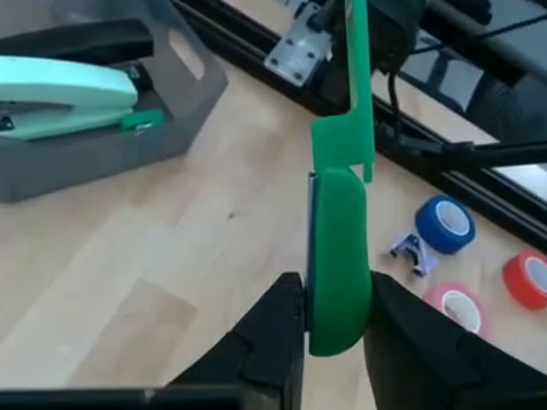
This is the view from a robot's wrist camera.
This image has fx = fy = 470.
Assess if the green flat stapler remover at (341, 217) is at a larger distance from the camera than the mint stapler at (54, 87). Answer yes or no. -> No
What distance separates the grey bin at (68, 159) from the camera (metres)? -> I'd say 0.333 metres.
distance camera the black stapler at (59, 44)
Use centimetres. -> Around 36.3 centimetres.
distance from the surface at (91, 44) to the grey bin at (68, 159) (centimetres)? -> Roughly 10.6 centimetres in a straight line.
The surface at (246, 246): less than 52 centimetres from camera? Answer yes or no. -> Yes
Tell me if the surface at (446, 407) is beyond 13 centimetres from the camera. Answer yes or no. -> No
